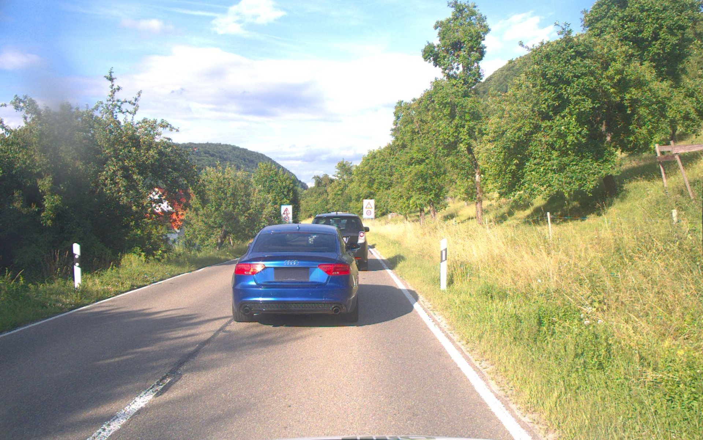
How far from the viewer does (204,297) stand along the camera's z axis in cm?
1137

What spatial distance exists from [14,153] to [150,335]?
32.3ft

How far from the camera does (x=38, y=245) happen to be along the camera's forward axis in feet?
50.6

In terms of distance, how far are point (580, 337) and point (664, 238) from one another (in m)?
3.46

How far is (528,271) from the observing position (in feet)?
32.8

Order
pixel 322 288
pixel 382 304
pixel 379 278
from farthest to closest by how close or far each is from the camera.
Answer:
pixel 379 278 > pixel 382 304 > pixel 322 288

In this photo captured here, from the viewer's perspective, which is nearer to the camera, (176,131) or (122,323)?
(122,323)

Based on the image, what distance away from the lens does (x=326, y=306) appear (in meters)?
7.76

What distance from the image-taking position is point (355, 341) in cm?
742

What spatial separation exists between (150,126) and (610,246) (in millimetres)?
17773

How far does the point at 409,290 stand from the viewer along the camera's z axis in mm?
12408

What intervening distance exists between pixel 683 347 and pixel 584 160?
15121 millimetres

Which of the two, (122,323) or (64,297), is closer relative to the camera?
(122,323)

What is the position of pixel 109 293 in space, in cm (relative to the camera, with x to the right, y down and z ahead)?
(-513, 151, 1223)

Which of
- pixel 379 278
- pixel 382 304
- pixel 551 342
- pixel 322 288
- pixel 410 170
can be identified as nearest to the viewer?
pixel 551 342

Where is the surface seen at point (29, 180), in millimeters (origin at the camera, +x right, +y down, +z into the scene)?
(-8308, -851, 14973)

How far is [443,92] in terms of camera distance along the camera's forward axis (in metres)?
25.4

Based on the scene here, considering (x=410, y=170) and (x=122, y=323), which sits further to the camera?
(x=410, y=170)

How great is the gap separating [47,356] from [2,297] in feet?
17.3

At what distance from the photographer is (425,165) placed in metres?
38.5

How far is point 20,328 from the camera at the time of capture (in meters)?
8.68

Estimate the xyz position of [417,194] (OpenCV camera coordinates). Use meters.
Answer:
(4.03, -1.41, 39.32)

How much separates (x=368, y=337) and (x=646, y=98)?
17092mm
